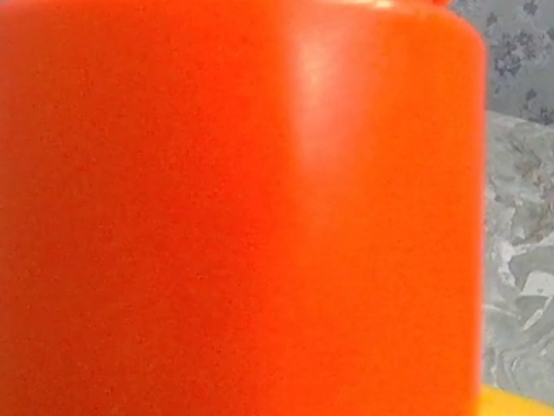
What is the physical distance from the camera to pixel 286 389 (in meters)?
0.047

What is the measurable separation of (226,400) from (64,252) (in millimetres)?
16

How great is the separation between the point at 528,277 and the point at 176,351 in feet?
1.390

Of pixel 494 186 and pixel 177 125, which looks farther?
pixel 494 186

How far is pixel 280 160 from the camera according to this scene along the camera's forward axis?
0.148 feet

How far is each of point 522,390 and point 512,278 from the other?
0.090 m

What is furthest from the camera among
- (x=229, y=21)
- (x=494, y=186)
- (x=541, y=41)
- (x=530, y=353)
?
(x=541, y=41)

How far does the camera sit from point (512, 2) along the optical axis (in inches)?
24.39

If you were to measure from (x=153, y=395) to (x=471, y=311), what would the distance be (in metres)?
0.030

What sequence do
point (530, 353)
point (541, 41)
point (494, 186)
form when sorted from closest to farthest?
point (530, 353)
point (494, 186)
point (541, 41)

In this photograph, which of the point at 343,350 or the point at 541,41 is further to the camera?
the point at 541,41

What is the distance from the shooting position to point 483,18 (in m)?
0.635

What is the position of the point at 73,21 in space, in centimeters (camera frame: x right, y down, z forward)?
(-1.5, -1.3, 4.3)

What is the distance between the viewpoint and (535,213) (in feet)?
1.619

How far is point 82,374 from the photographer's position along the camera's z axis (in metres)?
0.046

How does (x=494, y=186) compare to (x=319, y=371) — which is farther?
(x=494, y=186)

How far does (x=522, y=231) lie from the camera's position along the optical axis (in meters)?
0.474

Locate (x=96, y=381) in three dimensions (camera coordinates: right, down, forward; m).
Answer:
(-0.013, 0.013, 0.046)

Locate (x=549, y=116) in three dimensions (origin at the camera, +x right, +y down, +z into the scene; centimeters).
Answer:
(27.0, -9.3, 67.3)

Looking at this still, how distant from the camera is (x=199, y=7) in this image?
4.3 cm

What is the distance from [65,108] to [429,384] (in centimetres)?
3.6

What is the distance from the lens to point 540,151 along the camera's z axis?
1.866ft
